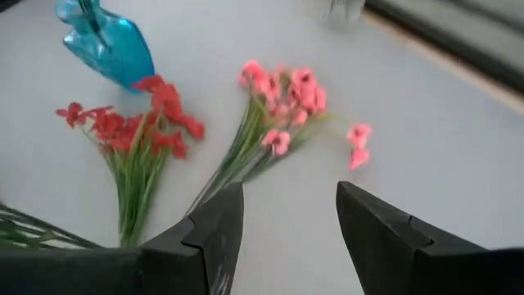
Query: Compared with the vase seen at (104,40), does the pink flower seen at (277,138) have more room between it and the photo's top edge?
Result: yes
Query: Seen from the wrist camera, if the arm fetches the vase seen at (104,40) and brings it back to the gripper's starting point, is the trip out a move to the left?
Result: yes
Query: Swiping on a touchscreen showing this image from the pink flower seen at (277,138) straight over to the vase seen at (104,40), would the swipe go right or left?
Result: left
